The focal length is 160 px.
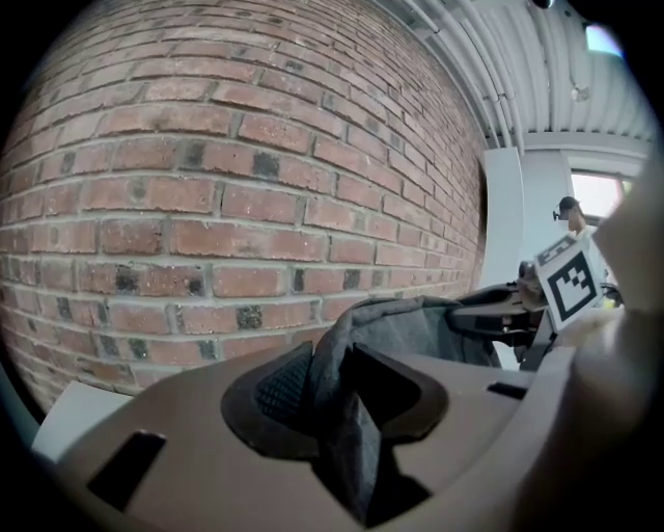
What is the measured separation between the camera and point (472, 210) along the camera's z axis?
2.458 ft

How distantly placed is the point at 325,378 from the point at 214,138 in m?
0.305

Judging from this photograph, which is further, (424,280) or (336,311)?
(424,280)

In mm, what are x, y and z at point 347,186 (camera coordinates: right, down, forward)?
(28, -149, 276)

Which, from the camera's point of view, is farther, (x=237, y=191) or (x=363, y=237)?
(x=363, y=237)

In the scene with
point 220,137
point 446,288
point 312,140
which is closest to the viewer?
point 220,137

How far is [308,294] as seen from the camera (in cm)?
27.3

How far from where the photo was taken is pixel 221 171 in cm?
17.1

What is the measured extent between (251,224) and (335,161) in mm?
185

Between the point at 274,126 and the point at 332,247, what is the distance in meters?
0.228

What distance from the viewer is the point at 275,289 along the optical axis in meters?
0.241

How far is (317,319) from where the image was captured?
292 millimetres

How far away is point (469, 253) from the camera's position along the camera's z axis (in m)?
0.794

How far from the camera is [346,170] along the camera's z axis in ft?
0.882

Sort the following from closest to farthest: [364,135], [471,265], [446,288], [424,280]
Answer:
1. [364,135]
2. [424,280]
3. [446,288]
4. [471,265]

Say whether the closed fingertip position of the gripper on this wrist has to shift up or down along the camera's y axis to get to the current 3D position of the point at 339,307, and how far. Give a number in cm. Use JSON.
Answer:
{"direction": "down", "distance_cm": 3.2}

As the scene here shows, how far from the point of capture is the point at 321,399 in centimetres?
7.7

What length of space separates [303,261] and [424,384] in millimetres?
233

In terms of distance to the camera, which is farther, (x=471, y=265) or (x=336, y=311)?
(x=471, y=265)

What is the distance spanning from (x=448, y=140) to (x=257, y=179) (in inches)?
32.64

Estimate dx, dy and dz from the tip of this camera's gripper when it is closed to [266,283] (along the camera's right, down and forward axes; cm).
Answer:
(-11.0, -2.6, 12.2)

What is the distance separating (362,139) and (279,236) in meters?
0.267

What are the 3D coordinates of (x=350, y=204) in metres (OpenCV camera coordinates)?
(0.034, -0.118, 0.286)

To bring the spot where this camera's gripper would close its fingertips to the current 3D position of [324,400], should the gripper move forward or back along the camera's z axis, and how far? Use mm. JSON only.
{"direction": "back", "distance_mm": 33}

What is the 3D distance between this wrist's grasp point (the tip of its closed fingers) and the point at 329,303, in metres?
0.191

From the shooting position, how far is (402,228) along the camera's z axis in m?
0.378

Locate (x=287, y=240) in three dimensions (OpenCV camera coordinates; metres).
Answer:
(-0.069, -0.039, 0.238)
